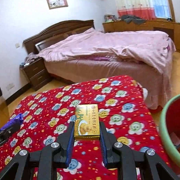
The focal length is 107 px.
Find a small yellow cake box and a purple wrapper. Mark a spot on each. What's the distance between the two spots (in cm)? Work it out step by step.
Small yellow cake box: pixel (87, 122), depth ≈ 11.1 cm
Purple wrapper: pixel (15, 120), depth ≈ 19.4 cm
Gap across the image ≈ 16.3 cm
Depth gap = 19.4 − 11.1 = 8.3 cm
Straight-line distance = √(gap across the image² + depth gap²) = √(16.3² + 8.3²) = 18.3 cm
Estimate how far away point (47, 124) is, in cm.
32.2
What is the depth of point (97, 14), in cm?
269.3
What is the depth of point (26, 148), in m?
0.26
